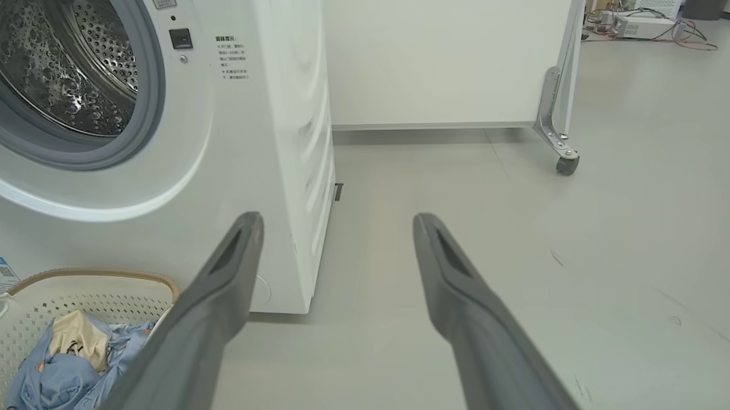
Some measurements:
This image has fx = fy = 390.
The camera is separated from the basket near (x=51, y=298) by 51.2 cm.
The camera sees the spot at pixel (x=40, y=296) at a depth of 50.4 cm.
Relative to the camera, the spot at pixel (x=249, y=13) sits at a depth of 36.2 cm.
